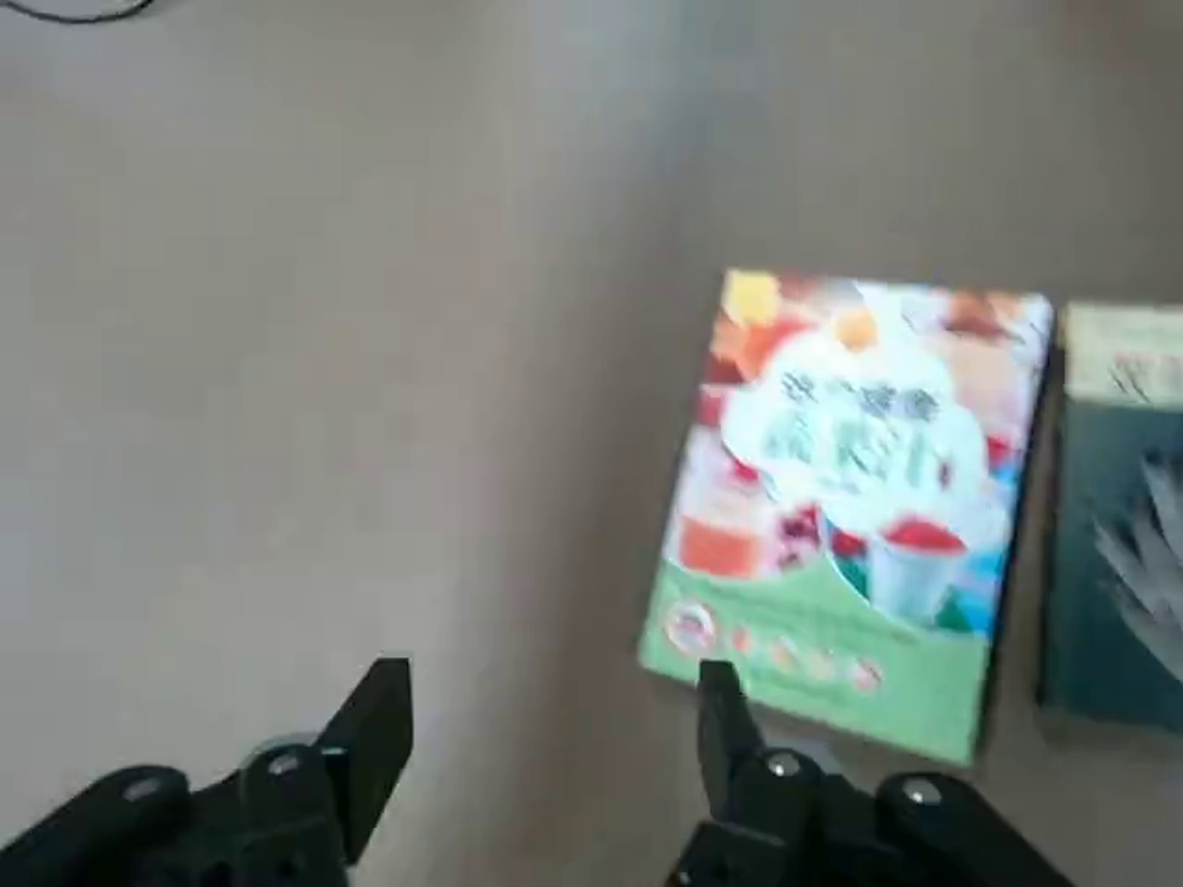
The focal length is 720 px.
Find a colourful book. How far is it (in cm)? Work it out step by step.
Location: (836, 549)
Opposite edges: (804, 715), (884, 284)
Apparent size = sqrt((884 - 804)**2 + (715 - 284)**2) = 438 px
Actual size ~ 23.9 cm
Depth = focal length * actual size / apparent size = 720 * 23.9 / 438 = 39.3 cm
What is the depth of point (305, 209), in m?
0.551
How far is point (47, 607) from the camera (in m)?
0.554
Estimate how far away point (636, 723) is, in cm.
41.1
